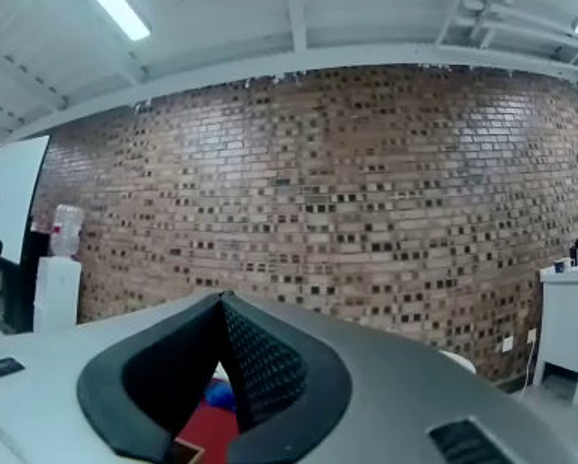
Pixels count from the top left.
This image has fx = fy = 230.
So how far is point (214,35) from point (417,80)?
A) 2.8 metres
B) 2.0 metres
C) 1.4 metres
D) 3.9 metres
B)
Point (214,35) is less than 3.4 metres from camera, true?
A) No
B) Yes
B)
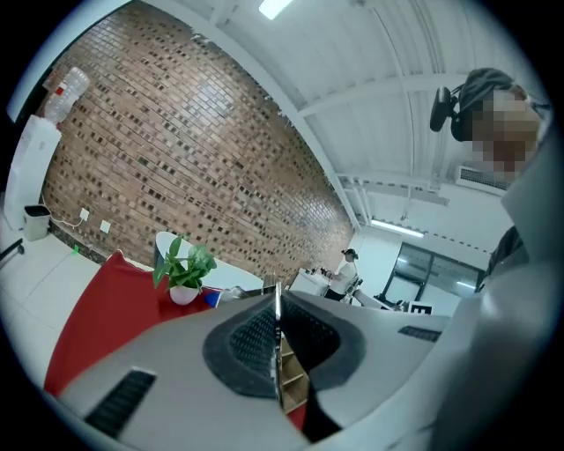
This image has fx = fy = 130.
So how far is point (375,193) from point (255,158)?
A) 0.3 metres
B) 0.6 metres
C) 2.6 metres
D) 1.2 metres
C)
Point (255,158) is less than 2 metres from camera, true?
A) No
B) Yes
B)
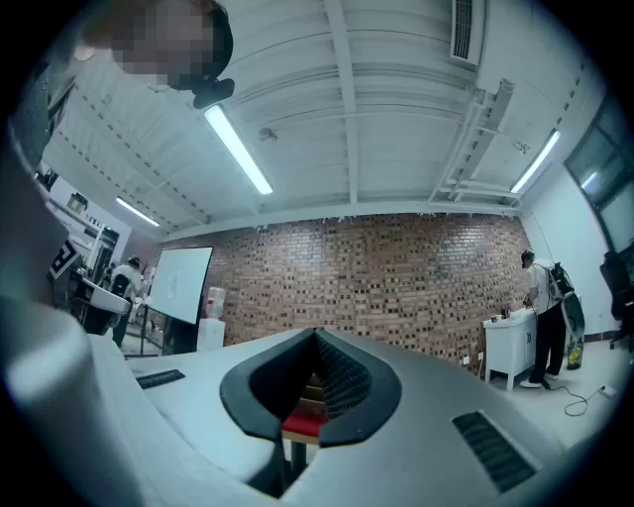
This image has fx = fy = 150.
So how far is point (304,162) from point (319,304)?
A) 0.5 metres
B) 4.4 metres
C) 2.1 metres
D) 1.0 metres
C)
Point (384,215) is less than 5 metres from camera, true?
A) No
B) Yes
B)
